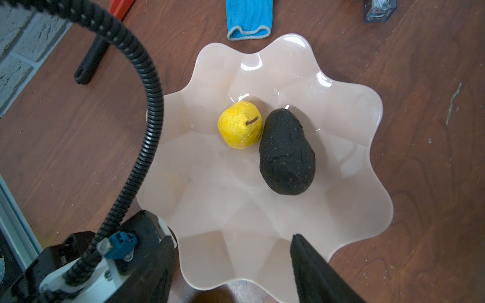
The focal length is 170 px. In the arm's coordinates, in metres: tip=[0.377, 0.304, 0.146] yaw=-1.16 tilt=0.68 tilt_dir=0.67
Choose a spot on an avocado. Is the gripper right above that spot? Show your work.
Avocado: pixel (287, 154)
Spot straight below the gripper: (251, 209)
Gap right in the picture ~ 0.041 m
Gap up in the picture ~ 0.056 m
Picture right, in the arm's axes = (cos(yaw), sin(yaw)) = (cos(-1.16), sin(-1.16)) = (0.399, -0.917)
Picture up, in the arm's axes = (-sin(yaw), cos(yaw)) = (0.917, 0.399)
Move = gap right * picture right + gap up * picture up = 0.041 * (0.399, -0.917) + 0.056 * (0.917, 0.399) = (0.068, -0.015) m
Goal = tip + move = (0.377, 0.304) + (0.068, -0.015) = (0.445, 0.289) m
Length of the move = sqrt(0.068**2 + (-0.015)**2) = 0.070 m
Lined up (within 0.02 m)? 0.070 >= 0.02, so no
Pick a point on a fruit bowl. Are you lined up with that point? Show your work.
Fruit bowl: pixel (235, 223)
Spot straight below the gripper: (251, 209)
Gap right in the picture ~ -0.019 m
Gap up in the picture ~ -0.014 m
Picture right, in the arm's axes = (cos(yaw), sin(yaw)) = (cos(-1.16), sin(-1.16)) = (0.399, -0.917)
Picture up, in the arm's axes = (-sin(yaw), cos(yaw)) = (0.917, 0.399)
Move = gap right * picture right + gap up * picture up = -0.019 * (0.399, -0.917) + (-0.014) * (0.917, 0.399) = (-0.020, 0.012) m
Goal = tip + move = (0.377, 0.304) + (-0.020, 0.012) = (0.357, 0.316) m
Length of the move = sqrt((-0.020)**2 + 0.012**2) = 0.023 m
Lined up (within 0.02 m)? 0.023 >= 0.02, so no
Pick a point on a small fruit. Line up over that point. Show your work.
Small fruit: pixel (240, 123)
Spot straight below the gripper: (251, 209)
Gap right in the picture ~ -0.007 m
Gap up in the picture ~ 0.092 m
Picture right, in the arm's axes = (cos(yaw), sin(yaw)) = (cos(-1.16), sin(-1.16)) = (0.399, -0.917)
Picture up, in the arm's axes = (-sin(yaw), cos(yaw)) = (0.917, 0.399)
Move = gap right * picture right + gap up * picture up = -0.007 * (0.399, -0.917) + 0.092 * (0.917, 0.399) = (0.082, 0.043) m
Goal = tip + move = (0.377, 0.304) + (0.082, 0.043) = (0.459, 0.347) m
Length of the move = sqrt(0.082**2 + 0.043**2) = 0.093 m
Lined up to begin with (within 0.02 m)? 0.093 >= 0.02, so no
